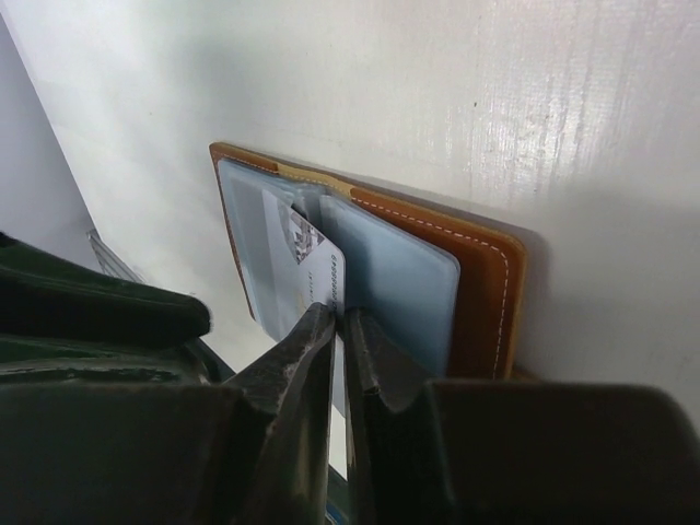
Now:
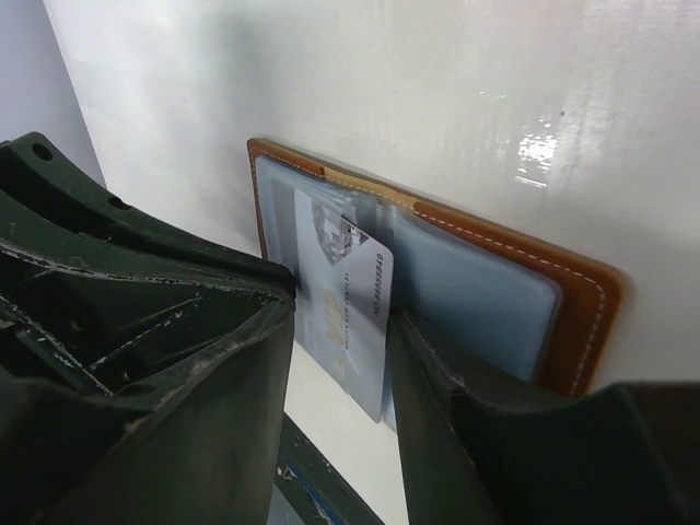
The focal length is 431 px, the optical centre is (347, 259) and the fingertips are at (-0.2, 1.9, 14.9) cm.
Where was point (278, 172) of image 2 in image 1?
[238, 173]
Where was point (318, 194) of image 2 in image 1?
[274, 189]
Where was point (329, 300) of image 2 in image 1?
[298, 297]
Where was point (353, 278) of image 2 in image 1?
[315, 277]
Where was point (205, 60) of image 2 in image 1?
[169, 78]
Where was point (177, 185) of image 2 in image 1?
[150, 196]
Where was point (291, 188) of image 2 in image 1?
[252, 188]
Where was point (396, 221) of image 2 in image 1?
[337, 209]
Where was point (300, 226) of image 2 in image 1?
[269, 227]
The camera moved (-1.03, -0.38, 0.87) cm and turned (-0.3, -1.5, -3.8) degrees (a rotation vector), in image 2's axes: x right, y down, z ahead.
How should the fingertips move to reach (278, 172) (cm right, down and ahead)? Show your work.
Match in image 1: (238, 173)
Lens distortion: small
With the camera's turn undone = (238, 173) rotated by (0.3, 1.5, 3.8) degrees = (256, 165)
Disparity in x = 256 - 278 = -22 px
Pixels from centre = 256 - 347 = -91 px
Depth = (focal length · move right - pixels from centre · move ahead) / disparity = (431 · (-1.03) - (-91) · 0.87) / (-22) = (-443.93 - (-79.17)) / (-22) = -364.76 / (-22) = 16.6 cm
Right of the camera = (x - centre x) · depth / focal length = (278 - 347) · 16.6 / 431 = -2.7 cm
Down from the camera = (y - centre y) · depth / focal length = (172 - 259) · 16.6 / 431 = -3.4 cm
From the fingertips = (right, down, depth) - fingertips = (-2.7, -3.4, 16.6) - (-0.2, 1.9, 14.9) = (-2.5, -5.3, 1.7) cm
Between the fingers? no
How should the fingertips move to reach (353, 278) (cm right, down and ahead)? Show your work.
Match in image 1: (315, 277)
Lens distortion: small
With the camera's turn undone = (315, 277) rotated by (0.3, 1.5, 3.8) degrees = (325, 273)
Disparity in x = 325 - 353 = -28 px
Pixels from centre = 325 - 347 = -22 px
Depth = (focal length · move right - pixels from centre · move ahead) / disparity = (431 · (-1.03) - (-22) · 0.87) / (-28) = (-443.93 - (-19.14)) / (-28) = -424.79 / (-28) = 15.2 cm
Right of the camera = (x - centre x) · depth / focal length = (353 - 347) · 15.2 / 431 = 0.2 cm
Down from the camera = (y - centre y) · depth / focal length = (278 - 259) · 15.2 / 431 = 0.7 cm
From the fingertips = (right, down, depth) - fingertips = (0.2, 0.7, 15.2) - (-0.2, 1.9, 14.9) = (0.4, -1.2, 0.3) cm
Between the fingers? maybe
